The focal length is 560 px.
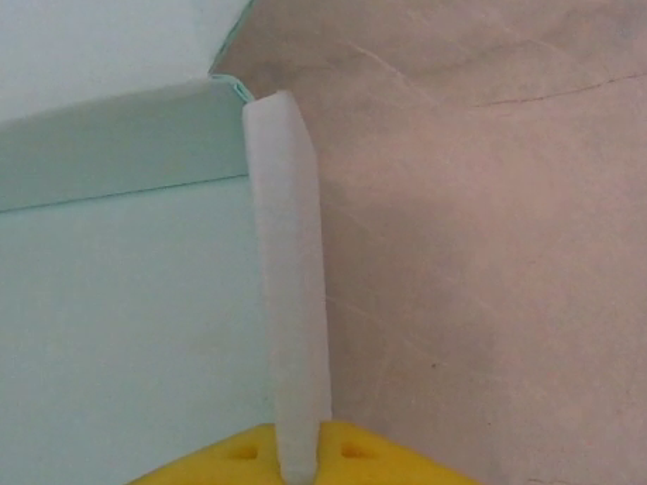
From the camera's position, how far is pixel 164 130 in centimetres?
9.9

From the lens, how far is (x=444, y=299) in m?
0.136

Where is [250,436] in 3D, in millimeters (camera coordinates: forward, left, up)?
(84, 11, -30)

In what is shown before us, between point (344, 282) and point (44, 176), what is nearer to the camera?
point (44, 176)

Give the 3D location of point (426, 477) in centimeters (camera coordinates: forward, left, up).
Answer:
(7.2, -1.3, -3.0)

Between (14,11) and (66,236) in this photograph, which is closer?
(14,11)

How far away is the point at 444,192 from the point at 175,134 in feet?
0.219

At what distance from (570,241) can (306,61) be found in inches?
3.05

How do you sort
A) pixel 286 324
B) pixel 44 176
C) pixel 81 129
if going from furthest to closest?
pixel 44 176
pixel 81 129
pixel 286 324

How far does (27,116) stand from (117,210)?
4.7 cm

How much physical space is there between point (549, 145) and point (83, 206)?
114 millimetres

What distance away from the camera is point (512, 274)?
13.4 centimetres

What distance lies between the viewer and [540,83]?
0.439 feet

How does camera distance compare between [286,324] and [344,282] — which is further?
[344,282]

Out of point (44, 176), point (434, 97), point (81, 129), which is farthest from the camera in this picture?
point (434, 97)

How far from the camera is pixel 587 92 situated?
0.133 metres

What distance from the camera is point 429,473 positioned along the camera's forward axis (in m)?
0.073

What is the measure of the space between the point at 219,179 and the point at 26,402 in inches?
3.04

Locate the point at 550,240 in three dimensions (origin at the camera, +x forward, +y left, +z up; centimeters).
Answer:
(13.3, -5.3, 0.0)

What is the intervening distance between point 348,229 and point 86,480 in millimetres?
92

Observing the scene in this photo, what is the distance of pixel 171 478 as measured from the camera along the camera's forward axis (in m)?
0.071

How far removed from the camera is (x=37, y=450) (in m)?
0.138

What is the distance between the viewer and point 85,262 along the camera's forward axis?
0.442ft
